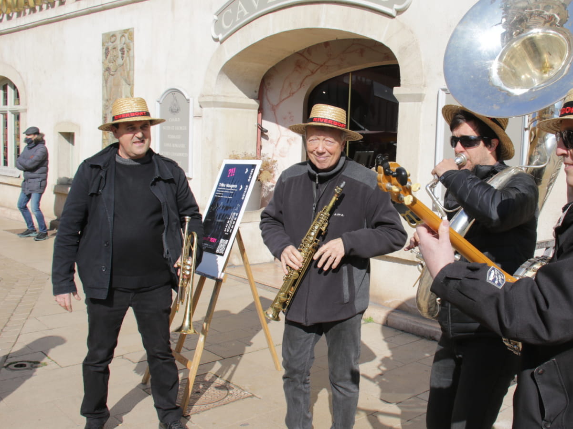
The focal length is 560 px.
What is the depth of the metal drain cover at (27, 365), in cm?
429.7
